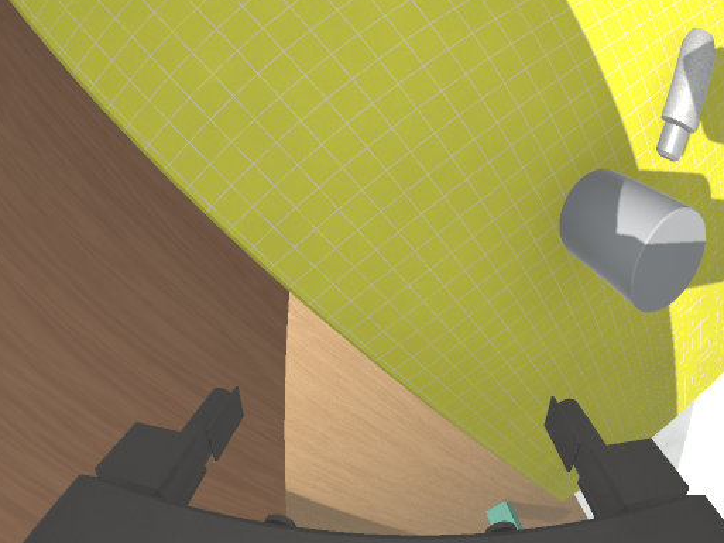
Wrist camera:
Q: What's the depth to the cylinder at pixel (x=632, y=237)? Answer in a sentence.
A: From where the picture was taken, the cylinder at pixel (x=632, y=237) is about 8cm away.
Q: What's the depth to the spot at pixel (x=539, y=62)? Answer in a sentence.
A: From where the picture was taken, the spot at pixel (x=539, y=62) is about 9cm away.
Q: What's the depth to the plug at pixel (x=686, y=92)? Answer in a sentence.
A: From where the picture was taken, the plug at pixel (x=686, y=92) is about 9cm away.
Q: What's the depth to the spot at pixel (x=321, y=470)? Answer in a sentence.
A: From where the picture was taken, the spot at pixel (x=321, y=470) is about 161cm away.
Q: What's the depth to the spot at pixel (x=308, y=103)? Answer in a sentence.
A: From where the picture was taken, the spot at pixel (x=308, y=103) is about 9cm away.
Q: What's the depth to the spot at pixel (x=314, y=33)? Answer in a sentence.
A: From where the picture was taken, the spot at pixel (x=314, y=33) is about 8cm away.
